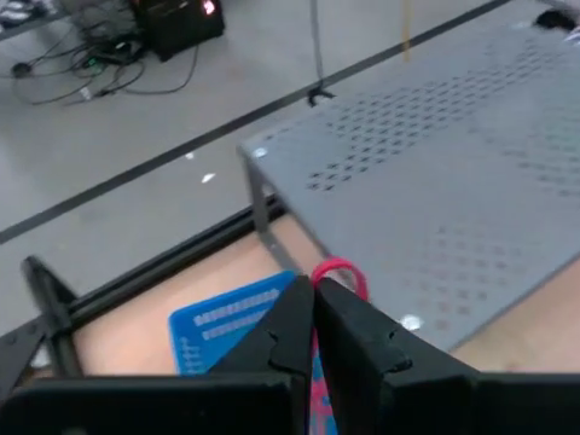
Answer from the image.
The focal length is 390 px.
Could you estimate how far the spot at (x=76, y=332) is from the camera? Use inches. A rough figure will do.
Roughly 15 in.
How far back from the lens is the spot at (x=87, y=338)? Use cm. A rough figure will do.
Roughly 37 cm.
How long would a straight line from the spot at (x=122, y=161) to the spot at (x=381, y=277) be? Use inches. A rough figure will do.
Roughly 69 in.
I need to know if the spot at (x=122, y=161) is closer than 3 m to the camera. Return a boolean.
True
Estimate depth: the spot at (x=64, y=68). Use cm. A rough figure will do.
Roughly 227 cm.
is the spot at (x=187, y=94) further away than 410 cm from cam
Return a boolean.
False
